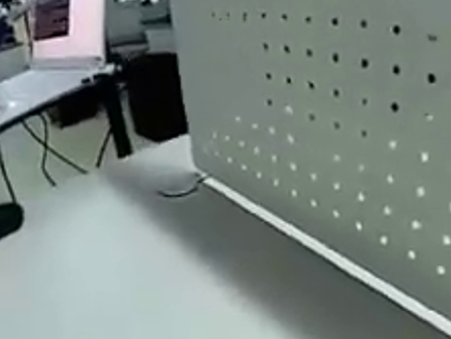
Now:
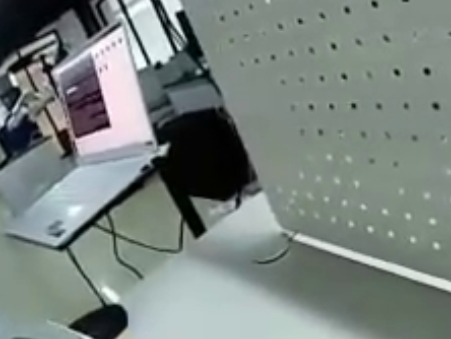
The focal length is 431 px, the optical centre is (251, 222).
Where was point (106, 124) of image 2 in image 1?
[64, 32]
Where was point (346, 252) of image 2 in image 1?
[248, 204]
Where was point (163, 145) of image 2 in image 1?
[110, 64]
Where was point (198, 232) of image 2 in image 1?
[121, 155]
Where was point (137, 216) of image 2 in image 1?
[82, 142]
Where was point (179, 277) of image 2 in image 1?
[87, 192]
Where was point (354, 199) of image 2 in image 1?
[267, 149]
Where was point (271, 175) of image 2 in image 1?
[197, 110]
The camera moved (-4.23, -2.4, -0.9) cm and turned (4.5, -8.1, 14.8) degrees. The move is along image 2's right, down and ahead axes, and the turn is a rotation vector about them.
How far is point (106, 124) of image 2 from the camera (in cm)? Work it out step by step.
Match in image 1: (64, 32)
Lens distortion: too large to triangulate
Estimated depth ≈ 79.9 cm
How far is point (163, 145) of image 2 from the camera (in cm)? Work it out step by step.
Match in image 1: (110, 64)
Lens distortion: too large to triangulate
Estimated depth ≈ 74.0 cm
